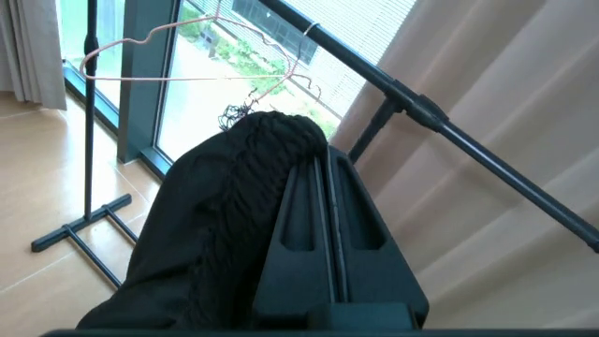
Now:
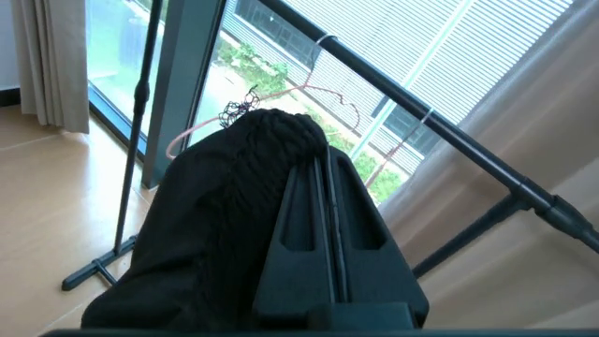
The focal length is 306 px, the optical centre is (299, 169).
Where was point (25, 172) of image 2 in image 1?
out of view
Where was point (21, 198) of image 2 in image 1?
out of view
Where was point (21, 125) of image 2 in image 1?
out of view
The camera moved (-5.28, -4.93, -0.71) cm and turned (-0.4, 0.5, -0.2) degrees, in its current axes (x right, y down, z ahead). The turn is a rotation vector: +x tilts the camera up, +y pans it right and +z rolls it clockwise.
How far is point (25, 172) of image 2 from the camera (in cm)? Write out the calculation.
In image 1: out of view, so can't triangulate
Depth by eye ~ 131.2 cm
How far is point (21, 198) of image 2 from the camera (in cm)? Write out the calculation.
In image 1: out of view, so can't triangulate
Depth by eye ~ 123.6 cm
